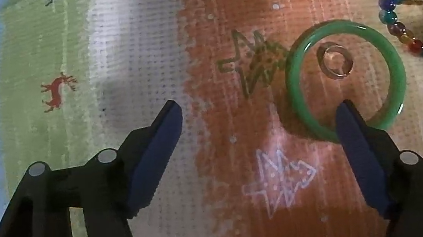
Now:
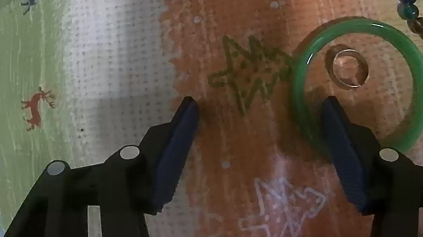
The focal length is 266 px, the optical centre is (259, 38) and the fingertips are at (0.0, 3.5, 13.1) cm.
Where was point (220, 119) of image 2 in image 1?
[227, 100]
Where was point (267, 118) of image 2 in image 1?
[268, 100]
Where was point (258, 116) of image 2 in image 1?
[260, 98]
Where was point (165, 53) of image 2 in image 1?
[181, 44]
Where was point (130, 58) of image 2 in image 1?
[149, 47]
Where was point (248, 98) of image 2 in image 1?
[251, 82]
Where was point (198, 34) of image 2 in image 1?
[211, 28]
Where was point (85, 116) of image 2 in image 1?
[107, 97]
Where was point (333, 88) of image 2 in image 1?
[323, 77]
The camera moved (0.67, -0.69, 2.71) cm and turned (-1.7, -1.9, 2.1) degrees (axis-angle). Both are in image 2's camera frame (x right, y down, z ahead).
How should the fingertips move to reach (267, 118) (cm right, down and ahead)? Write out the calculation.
Match in image 1: (268, 100)
Lens distortion: small
Without the rotation = (268, 100) rotated by (1.7, 1.9, -2.1) degrees = (279, 91)
Parallax in y = 91 - 118 = -27 px
Pixels from centre = 91 - 38 = 53 px
Depth = (focal length × move down - pixels from centre × move ahead) / parallax = (266 × (-0.69) - 53 × 2.71) / (-27) = (-183.54 - 143.63) / (-27) = -327.17 / (-27) = 12.1 cm
Right of the camera ≈ 0.4 cm
Down from the camera ≈ 3.8 cm
From the fingertips = (right, down, depth) - fingertips = (0.4, 3.8, 12.1) - (0.0, 3.5, 13.1) = (0.4, 0.3, -1.0) cm
Would closing now pinch that exact spot? yes
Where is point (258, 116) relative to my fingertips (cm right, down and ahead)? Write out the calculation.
Match in image 1: (260, 98)
Lens distortion: too large to triangulate
Depth ≈ 11.5 cm
Right of the camera = (x - centre x) × depth / focal length = (258 - 259) × 11.5 / 266 = 0.0 cm
Down from the camera = (y - centre y) × depth / focal length = (116 - 38) × 11.5 / 266 = 3.4 cm
From the fingertips = (right, down, depth) - fingertips = (0.0, 3.4, 11.5) - (0.0, 3.5, 13.1) = (0.0, -0.1, -1.6) cm
Would closing now pinch that exact spot? yes
